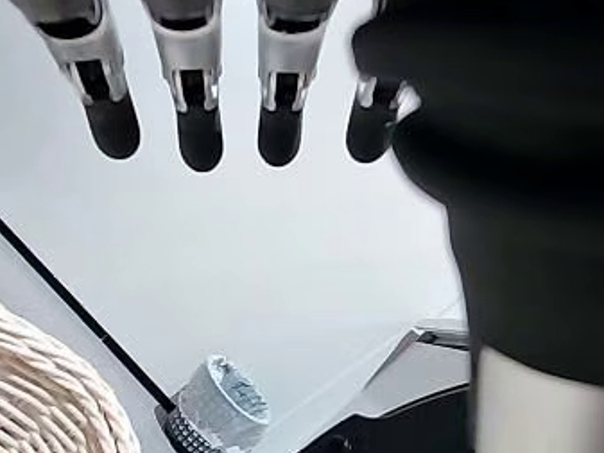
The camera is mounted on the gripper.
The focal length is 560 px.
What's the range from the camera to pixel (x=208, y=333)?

56.2 inches

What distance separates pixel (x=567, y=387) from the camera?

2.7 inches

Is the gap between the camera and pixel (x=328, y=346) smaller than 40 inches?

no

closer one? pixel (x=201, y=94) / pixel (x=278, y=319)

pixel (x=201, y=94)

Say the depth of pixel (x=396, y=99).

6.2 inches

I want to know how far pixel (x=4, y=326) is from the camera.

7.4 inches

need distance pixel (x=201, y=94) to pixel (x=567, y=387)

5.1 inches

